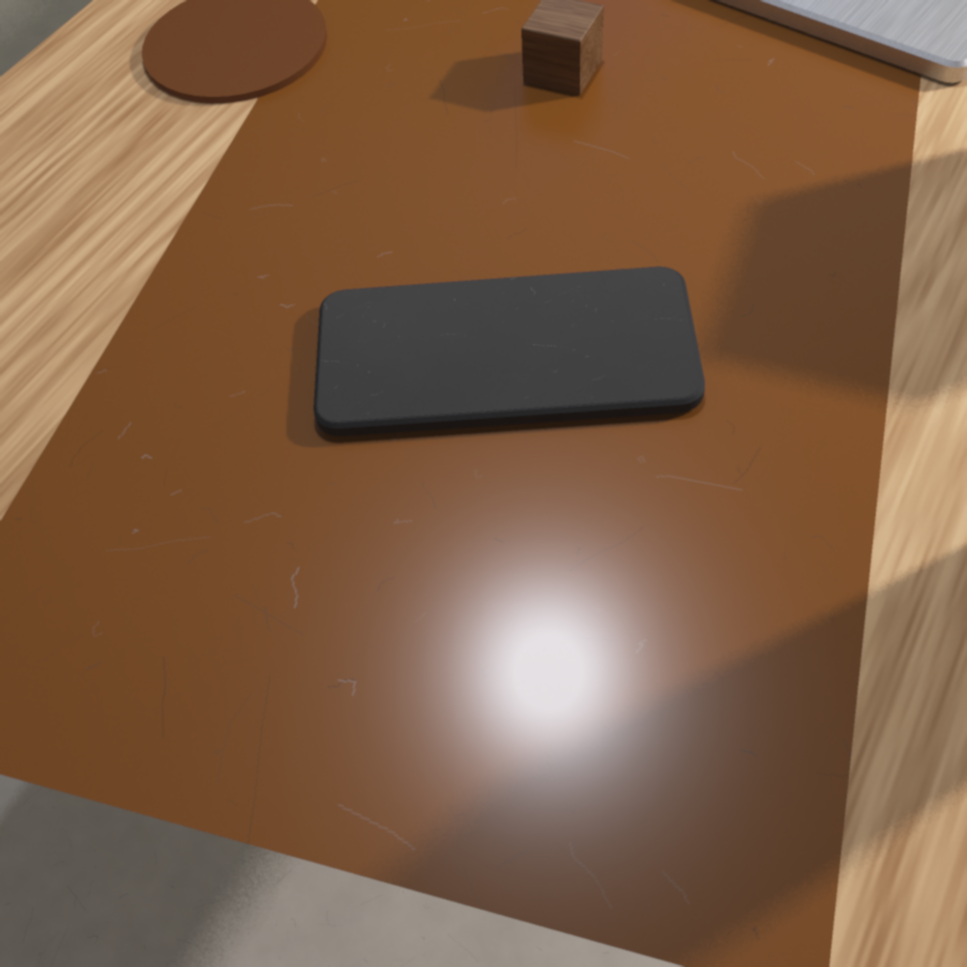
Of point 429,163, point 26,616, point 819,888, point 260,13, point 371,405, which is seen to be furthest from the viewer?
point 260,13

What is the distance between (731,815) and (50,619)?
238mm

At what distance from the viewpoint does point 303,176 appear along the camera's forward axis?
1.668ft

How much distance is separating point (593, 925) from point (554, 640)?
9.1 centimetres

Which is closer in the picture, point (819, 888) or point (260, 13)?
point (819, 888)

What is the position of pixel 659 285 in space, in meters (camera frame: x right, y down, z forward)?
(0.071, -0.080, 0.445)

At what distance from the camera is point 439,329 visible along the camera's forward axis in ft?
1.440

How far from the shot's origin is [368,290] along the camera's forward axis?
0.453 m

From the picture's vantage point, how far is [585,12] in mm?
516

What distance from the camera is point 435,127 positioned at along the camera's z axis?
1.713 ft

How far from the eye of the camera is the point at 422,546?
0.392 metres

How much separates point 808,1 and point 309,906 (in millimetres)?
958

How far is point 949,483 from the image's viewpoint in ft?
1.292

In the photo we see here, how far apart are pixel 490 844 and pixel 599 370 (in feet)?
0.595

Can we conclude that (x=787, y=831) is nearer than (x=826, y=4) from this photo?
Yes

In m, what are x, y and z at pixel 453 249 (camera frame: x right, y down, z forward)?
(-0.013, -0.101, 0.475)

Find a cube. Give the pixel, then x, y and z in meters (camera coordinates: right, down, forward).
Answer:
[562, 44], at (0.036, -0.203, 0.510)

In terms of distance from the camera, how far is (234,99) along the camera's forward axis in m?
0.541
